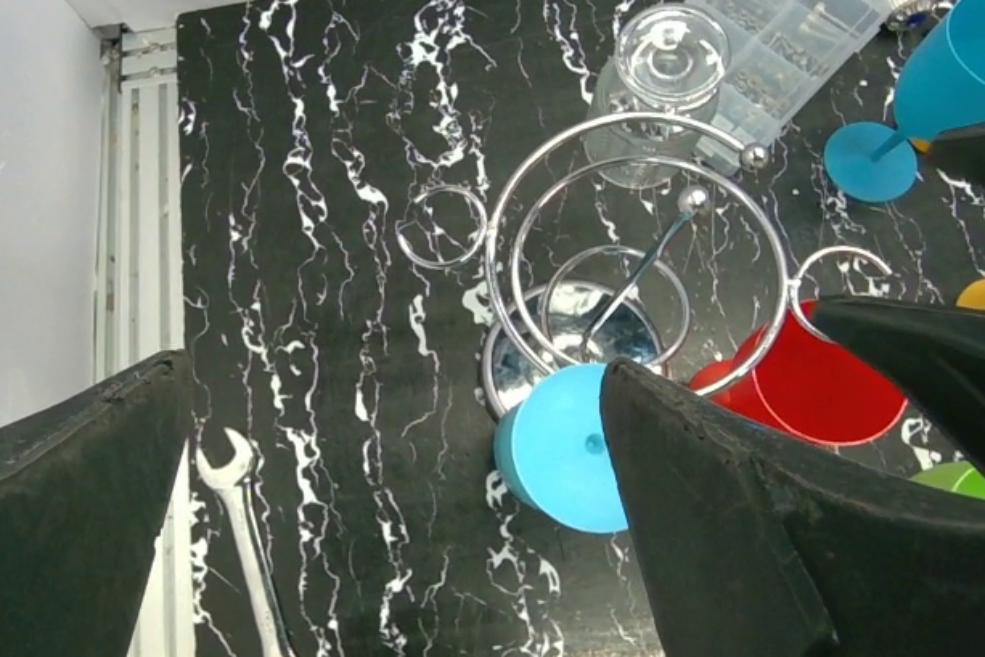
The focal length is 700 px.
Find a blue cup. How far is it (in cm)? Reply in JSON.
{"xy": [550, 450], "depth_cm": 31.5}
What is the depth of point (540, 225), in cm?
60.1
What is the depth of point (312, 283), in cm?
60.7
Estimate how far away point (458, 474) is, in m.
0.550
